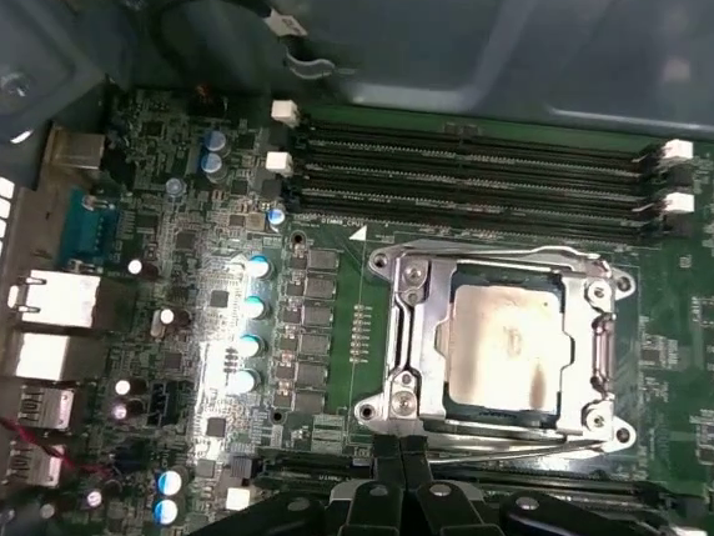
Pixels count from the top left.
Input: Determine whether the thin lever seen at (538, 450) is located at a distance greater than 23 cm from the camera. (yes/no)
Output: No
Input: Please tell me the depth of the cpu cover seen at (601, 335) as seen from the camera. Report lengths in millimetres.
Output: About 179 mm
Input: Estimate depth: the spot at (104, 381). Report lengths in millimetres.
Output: About 179 mm
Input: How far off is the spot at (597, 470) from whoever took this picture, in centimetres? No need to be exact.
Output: About 18 cm
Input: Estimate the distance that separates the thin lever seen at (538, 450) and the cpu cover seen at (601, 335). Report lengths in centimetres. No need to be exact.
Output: About 5 cm
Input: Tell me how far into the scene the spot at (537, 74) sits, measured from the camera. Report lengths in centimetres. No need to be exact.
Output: About 17 cm
